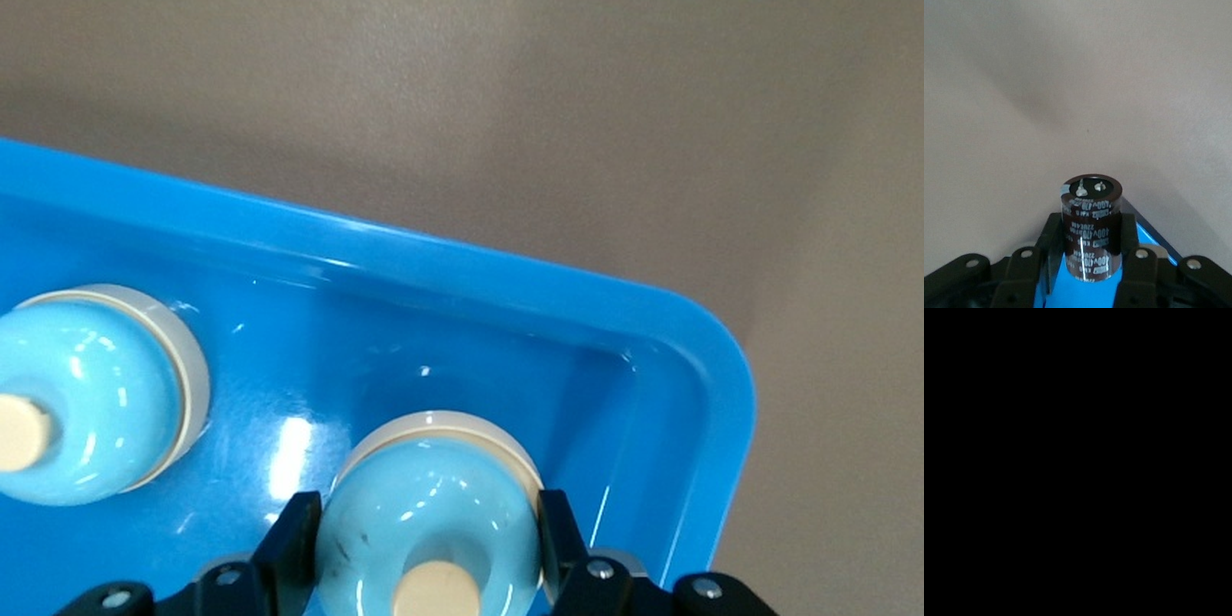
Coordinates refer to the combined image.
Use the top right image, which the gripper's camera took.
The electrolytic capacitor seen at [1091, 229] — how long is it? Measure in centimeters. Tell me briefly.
The span of the electrolytic capacitor seen at [1091, 229] along its longest direction is 5.1cm.
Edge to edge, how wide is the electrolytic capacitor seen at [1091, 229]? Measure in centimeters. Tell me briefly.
The electrolytic capacitor seen at [1091, 229] has a width of 2.7cm.
